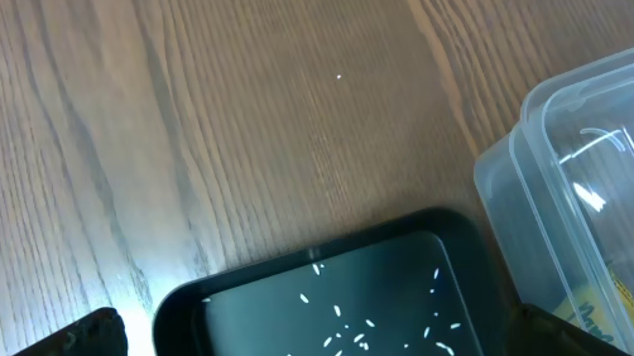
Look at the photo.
Question: Current distance from fingertips to the yellow-green wrapper near x=613, y=316? (in m) Format: JSON
Answer: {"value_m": 0.143}

Question: Figure out whether the shallow black tray near x=178, y=309 lies left or right of the hand. Format: JSON
Answer: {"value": "left"}

Question: how far in front of the tool tip is the shallow black tray near x=178, y=309, along the approach
(in m) Format: JSON
Answer: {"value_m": 0.119}

